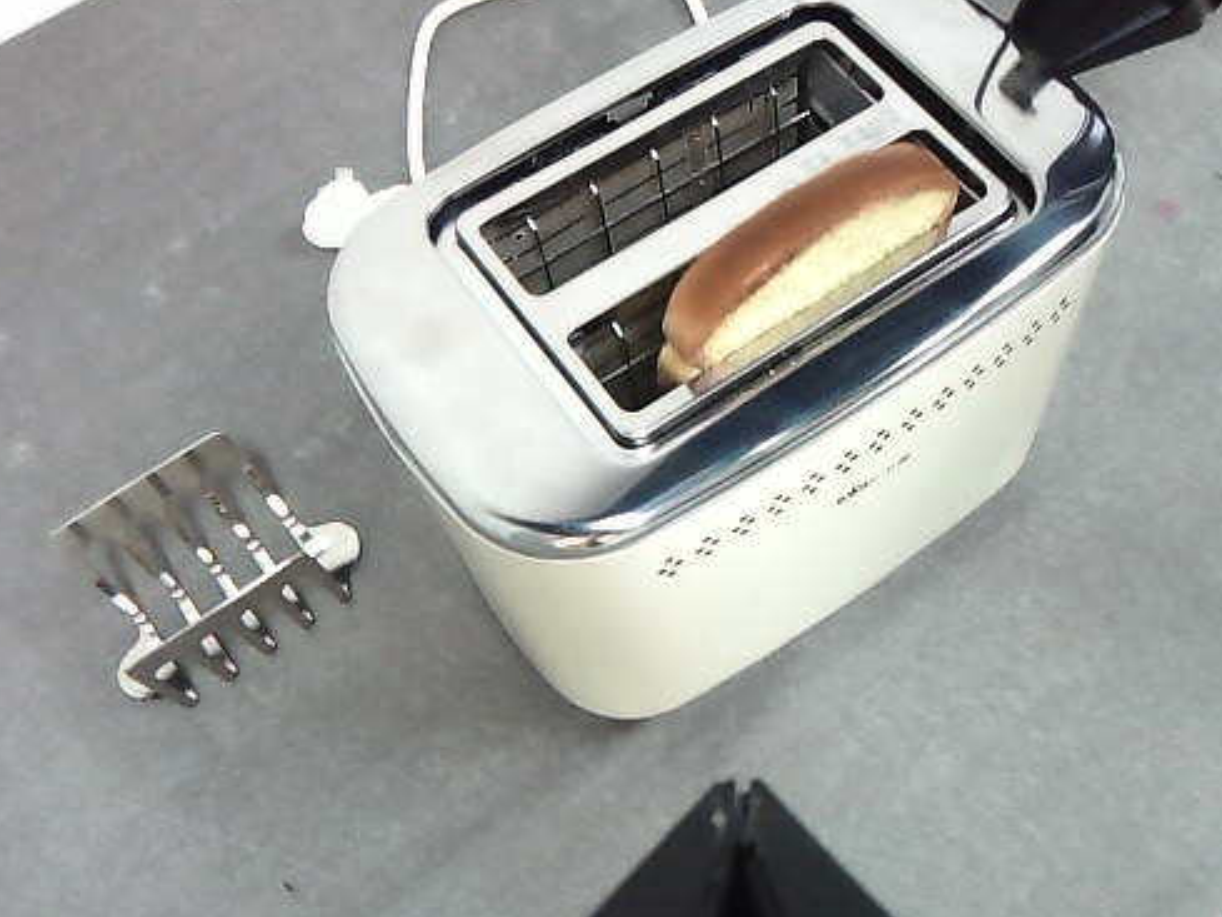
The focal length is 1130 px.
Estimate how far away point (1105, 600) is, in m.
0.495
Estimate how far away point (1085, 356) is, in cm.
54.7
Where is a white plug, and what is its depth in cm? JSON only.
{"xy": [323, 223], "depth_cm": 58.5}
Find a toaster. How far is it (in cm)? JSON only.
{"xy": [655, 530], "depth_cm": 32.2}
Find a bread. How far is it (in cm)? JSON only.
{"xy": [878, 211], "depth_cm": 32.7}
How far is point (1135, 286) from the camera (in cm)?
56.3
